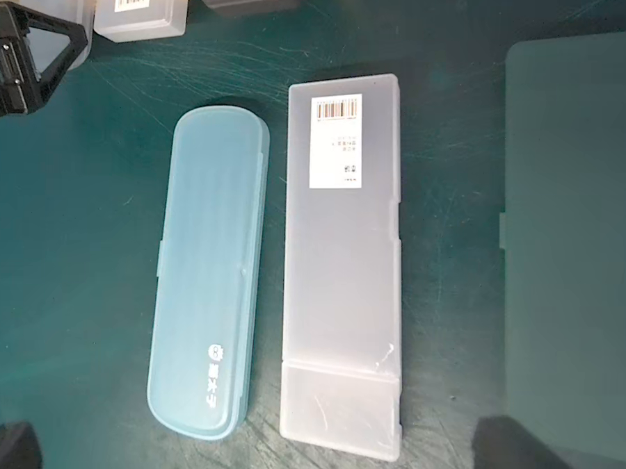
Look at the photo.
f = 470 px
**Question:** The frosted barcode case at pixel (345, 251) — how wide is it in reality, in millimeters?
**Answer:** 70 mm

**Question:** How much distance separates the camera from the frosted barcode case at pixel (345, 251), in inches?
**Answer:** 11.4 in

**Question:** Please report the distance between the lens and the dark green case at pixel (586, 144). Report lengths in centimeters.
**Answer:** 24.5 cm

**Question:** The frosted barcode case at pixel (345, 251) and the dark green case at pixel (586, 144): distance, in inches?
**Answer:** 5.4 in

